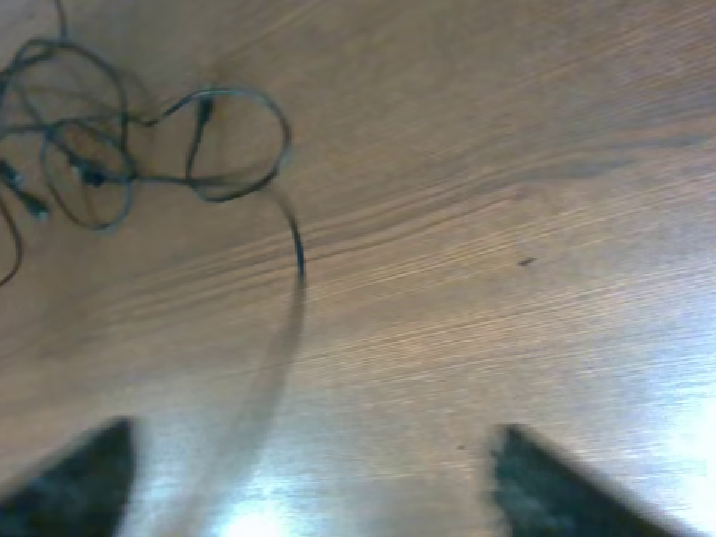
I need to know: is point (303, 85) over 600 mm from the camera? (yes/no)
no
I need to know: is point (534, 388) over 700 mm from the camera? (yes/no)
no
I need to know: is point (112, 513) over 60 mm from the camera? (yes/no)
yes
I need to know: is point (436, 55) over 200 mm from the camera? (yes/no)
yes
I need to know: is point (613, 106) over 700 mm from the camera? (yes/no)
no
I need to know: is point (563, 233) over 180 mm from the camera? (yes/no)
yes
